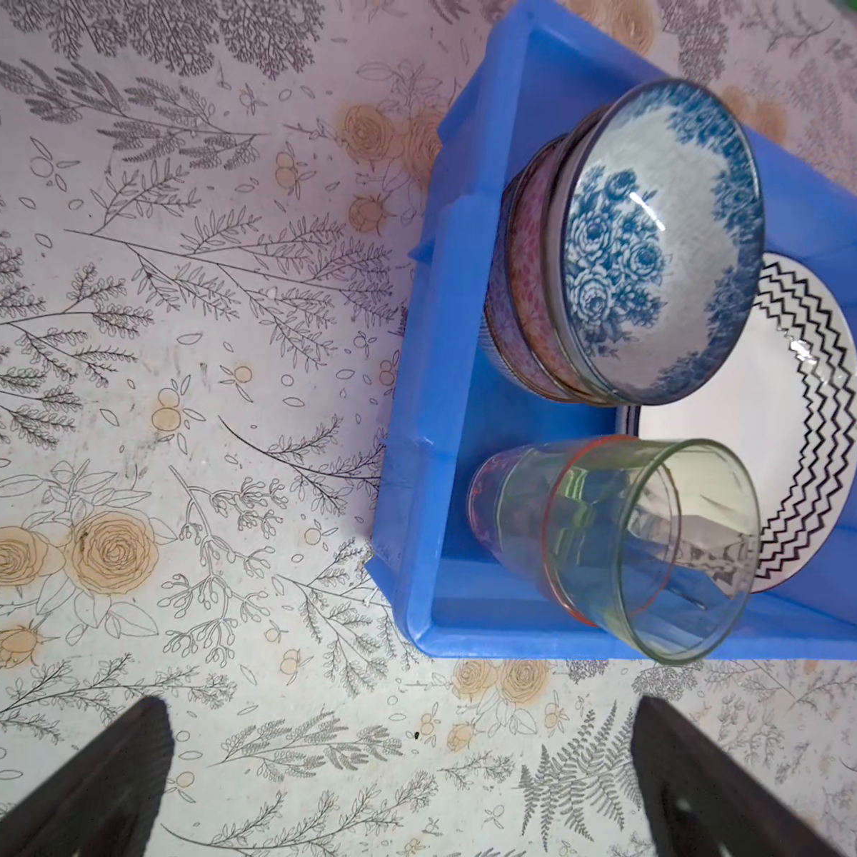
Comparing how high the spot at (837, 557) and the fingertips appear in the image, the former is higher.
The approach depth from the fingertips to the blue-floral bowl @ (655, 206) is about 19.7cm.
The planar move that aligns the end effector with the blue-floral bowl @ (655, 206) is 12.6cm to the right and 8.3cm up.
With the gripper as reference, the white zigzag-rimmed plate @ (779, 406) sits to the right.
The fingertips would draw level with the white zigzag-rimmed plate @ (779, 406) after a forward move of 26.9cm.
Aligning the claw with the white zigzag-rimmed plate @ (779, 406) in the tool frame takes 28.5cm to the right and 4.5cm down.
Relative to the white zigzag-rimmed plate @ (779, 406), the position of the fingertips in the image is lower.
